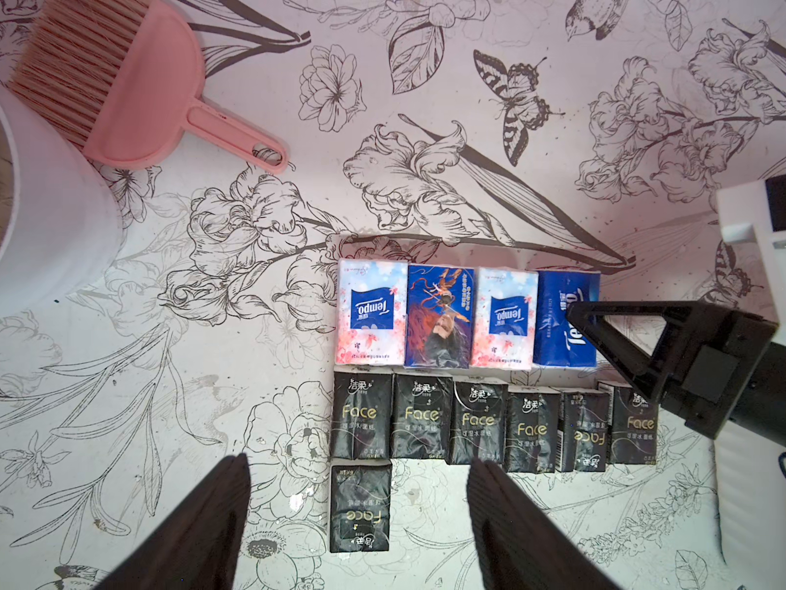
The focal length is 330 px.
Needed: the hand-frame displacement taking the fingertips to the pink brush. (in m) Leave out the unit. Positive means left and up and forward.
(0.188, 0.110, 0.225)
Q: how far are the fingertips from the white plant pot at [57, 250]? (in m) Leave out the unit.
0.188
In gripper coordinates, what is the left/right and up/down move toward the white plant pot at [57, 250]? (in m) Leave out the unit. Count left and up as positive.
(0.157, 0.027)
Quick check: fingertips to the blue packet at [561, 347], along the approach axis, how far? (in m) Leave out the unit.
0.148
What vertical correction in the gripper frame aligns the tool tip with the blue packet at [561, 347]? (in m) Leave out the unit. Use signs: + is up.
-0.066
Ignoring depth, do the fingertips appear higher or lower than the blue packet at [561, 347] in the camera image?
lower
